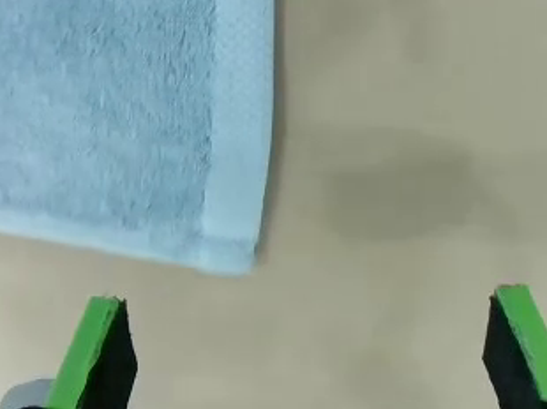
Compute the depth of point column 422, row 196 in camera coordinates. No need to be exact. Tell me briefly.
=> Roughly 191 millimeters from the viewpoint.
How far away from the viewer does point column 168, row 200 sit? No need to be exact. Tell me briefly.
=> I'd estimate 203 millimeters.
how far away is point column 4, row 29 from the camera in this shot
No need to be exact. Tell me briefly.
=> Roughly 185 millimeters.
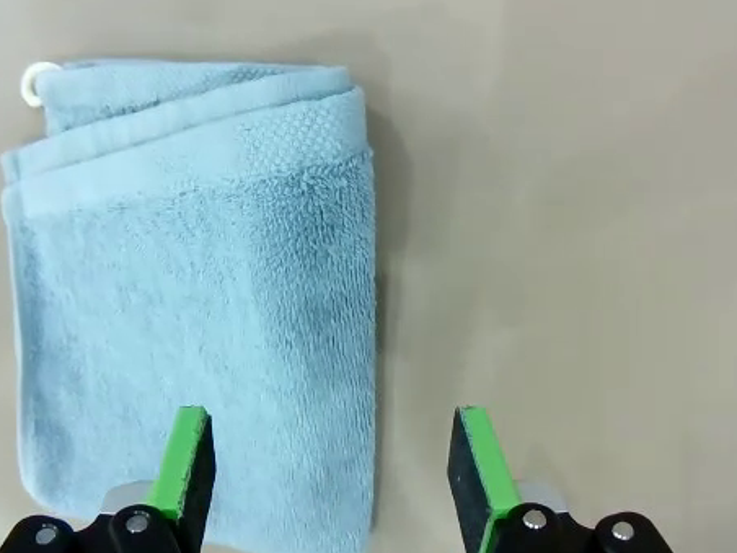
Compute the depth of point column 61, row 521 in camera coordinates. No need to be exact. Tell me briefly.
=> Roughly 91 millimeters from the viewpoint.
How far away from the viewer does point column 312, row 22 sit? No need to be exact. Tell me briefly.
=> I'd estimate 199 millimeters.
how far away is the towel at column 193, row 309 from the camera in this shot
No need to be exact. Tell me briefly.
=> Roughly 222 millimeters.
